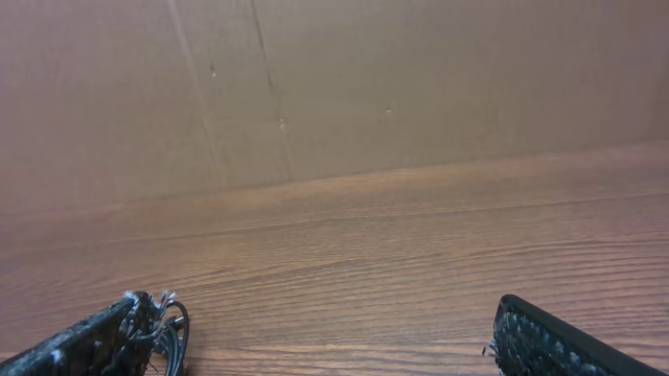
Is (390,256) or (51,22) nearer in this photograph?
(390,256)

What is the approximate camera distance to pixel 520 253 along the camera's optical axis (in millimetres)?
372

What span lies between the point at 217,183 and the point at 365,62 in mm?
370

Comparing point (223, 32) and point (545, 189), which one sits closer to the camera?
point (545, 189)

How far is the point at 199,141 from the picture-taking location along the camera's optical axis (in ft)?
2.135

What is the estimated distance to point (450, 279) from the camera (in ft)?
1.164

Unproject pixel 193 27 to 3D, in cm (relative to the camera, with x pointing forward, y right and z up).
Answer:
(56.4, -23.1, 26.6)

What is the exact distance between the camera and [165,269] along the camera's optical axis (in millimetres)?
464

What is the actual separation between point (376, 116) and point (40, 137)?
0.680 m

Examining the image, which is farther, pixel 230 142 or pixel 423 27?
pixel 230 142

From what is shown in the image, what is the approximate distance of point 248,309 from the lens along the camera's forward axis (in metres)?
0.367

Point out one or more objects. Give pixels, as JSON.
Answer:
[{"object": "cables", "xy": [176, 320]}]

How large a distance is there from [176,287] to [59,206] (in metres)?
0.540

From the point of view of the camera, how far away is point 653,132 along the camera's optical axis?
55.8 centimetres

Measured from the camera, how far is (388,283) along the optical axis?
0.366 m

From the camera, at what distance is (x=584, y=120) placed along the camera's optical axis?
0.562 metres

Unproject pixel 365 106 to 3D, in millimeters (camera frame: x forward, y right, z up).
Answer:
(590, 59, 140)

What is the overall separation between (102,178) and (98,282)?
0.331 m
